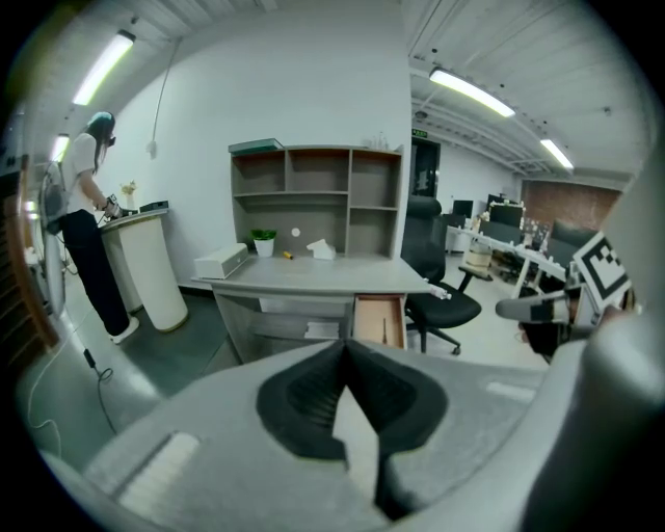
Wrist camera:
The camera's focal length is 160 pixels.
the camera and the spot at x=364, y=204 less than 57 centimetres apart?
No
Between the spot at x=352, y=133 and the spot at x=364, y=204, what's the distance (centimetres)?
41
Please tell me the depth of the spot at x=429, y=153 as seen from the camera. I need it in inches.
118
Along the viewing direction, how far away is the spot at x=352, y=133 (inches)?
29
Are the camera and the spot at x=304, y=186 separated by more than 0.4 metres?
Yes
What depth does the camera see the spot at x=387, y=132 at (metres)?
0.72
